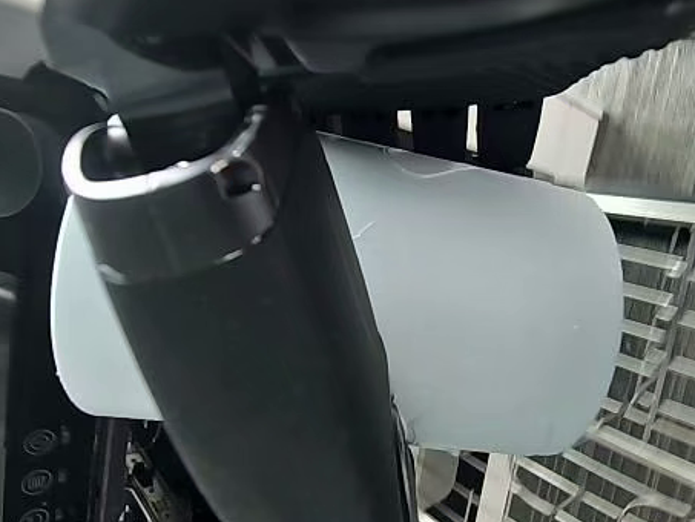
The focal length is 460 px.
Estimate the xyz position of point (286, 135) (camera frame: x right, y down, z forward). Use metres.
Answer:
(-0.008, -0.016, 0.060)

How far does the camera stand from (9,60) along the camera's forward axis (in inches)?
8.49

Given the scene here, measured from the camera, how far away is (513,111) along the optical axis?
0.114m

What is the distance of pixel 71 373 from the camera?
0.104 metres

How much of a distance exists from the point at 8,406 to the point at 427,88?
0.920 ft

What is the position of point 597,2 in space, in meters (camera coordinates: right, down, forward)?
(0.027, -0.028, 0.047)

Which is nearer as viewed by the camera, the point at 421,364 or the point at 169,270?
the point at 169,270

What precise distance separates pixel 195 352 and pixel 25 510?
0.289 meters

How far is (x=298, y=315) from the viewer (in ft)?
0.205

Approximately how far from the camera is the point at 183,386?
0.066 metres

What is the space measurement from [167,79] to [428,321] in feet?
0.218

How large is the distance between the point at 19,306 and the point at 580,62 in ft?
0.899

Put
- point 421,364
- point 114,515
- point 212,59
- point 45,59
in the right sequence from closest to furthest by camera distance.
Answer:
point 212,59
point 421,364
point 45,59
point 114,515

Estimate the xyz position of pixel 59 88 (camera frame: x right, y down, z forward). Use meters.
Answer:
(-0.140, -0.084, 0.230)

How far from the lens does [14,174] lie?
0.750ft

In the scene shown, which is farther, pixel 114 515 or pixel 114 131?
pixel 114 515

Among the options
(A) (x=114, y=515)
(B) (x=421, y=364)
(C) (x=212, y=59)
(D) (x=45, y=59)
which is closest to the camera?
(C) (x=212, y=59)

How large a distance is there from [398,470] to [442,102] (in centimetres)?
6.8

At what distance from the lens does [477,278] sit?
0.320 ft

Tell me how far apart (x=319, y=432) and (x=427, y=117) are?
0.289 feet

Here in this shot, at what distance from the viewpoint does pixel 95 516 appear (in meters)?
0.301

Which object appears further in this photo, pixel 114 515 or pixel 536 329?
pixel 114 515

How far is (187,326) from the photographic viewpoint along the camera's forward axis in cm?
6.1
